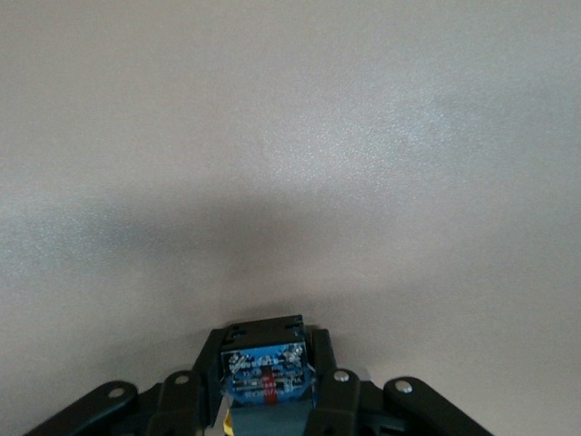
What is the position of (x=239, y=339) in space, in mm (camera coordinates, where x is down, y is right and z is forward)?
(49, -22, 143)

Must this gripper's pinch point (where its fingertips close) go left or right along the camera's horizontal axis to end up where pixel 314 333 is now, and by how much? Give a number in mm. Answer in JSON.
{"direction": "right", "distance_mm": 20}

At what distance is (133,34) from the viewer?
0.471 feet

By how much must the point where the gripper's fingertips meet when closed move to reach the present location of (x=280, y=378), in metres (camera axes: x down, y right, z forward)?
(0.002, 0.006, -0.029)

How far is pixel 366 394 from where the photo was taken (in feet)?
0.371

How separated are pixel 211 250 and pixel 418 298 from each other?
0.094m

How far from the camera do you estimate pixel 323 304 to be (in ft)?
0.510

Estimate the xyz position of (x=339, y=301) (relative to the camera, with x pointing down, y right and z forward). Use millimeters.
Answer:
(36, 21, 155)

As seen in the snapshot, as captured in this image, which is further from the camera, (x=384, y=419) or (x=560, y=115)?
(x=560, y=115)

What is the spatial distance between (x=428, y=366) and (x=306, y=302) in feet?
0.208

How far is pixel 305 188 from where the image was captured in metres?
0.151

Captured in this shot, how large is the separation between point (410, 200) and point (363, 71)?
0.058 metres

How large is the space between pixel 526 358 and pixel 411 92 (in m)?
0.131

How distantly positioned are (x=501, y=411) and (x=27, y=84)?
0.253 meters

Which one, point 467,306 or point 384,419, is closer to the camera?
point 384,419

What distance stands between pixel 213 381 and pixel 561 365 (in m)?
0.155

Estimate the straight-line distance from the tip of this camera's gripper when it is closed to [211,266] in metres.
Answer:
0.048

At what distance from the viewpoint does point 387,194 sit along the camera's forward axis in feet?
0.497

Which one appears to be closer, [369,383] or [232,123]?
[369,383]

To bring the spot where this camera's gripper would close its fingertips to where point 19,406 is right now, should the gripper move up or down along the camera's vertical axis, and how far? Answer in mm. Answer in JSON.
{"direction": "down", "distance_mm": 24}

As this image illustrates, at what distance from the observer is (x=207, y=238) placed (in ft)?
0.499

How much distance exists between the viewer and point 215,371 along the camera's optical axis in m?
0.131

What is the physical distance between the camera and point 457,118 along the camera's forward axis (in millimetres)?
149

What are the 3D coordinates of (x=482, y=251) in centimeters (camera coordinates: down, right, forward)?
(1.4, 8.4, 15.4)

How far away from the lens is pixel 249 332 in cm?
14.7
